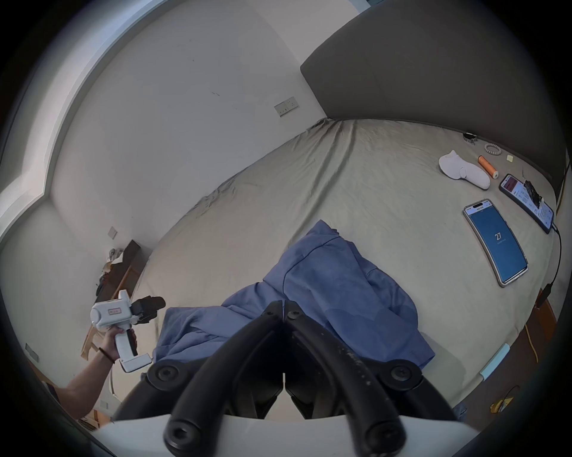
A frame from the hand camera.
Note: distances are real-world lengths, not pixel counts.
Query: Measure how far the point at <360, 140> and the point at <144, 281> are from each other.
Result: Approx. 1.485 m.
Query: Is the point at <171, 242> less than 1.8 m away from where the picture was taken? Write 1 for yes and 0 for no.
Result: 1
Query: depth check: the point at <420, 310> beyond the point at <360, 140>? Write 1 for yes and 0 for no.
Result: 0
